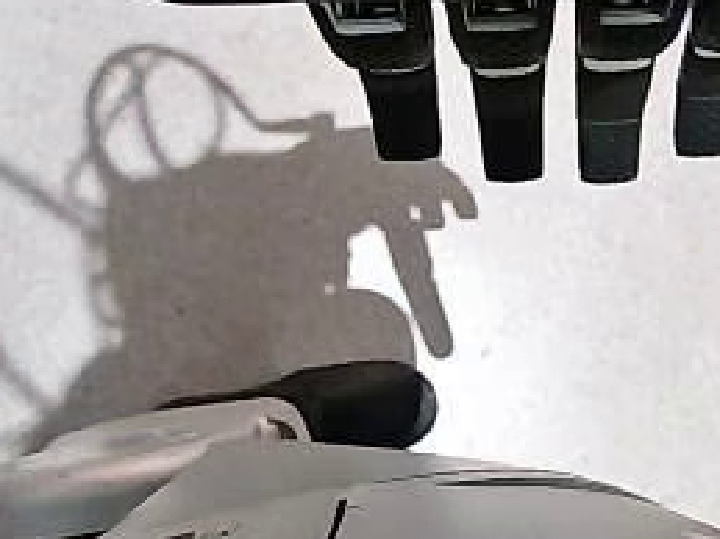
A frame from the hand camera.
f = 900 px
The depth of point [129, 357] is five hundred eighty-three millimetres.
Point [271, 334] has a depth from the camera of five hundred ninety-seven millimetres.
Point [582, 218] and point [129, 357] are three hundred ten millimetres apart.
Point [460, 159] lies at roughly six hundred twenty-one millimetres from the camera.
The camera depth at point [340, 81] is six hundred eight millimetres.
The camera's distance to point [582, 218] comes out to six hundred thirty-five millimetres.
Point [546, 351] appears at a camera distance of six hundred twenty-eight millimetres.
